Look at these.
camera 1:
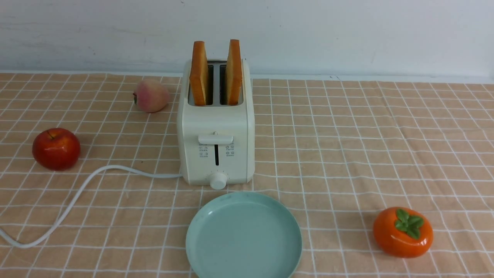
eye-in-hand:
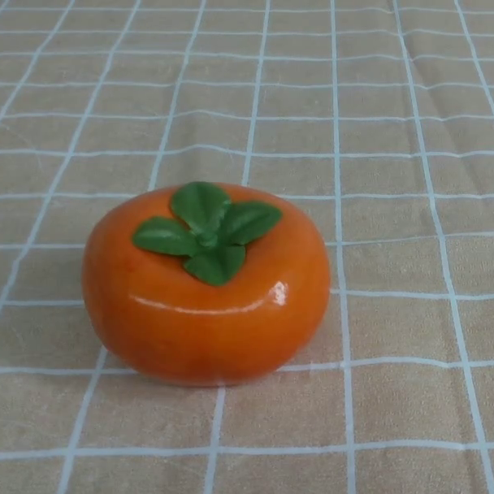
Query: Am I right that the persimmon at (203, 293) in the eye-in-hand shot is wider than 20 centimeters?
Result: no
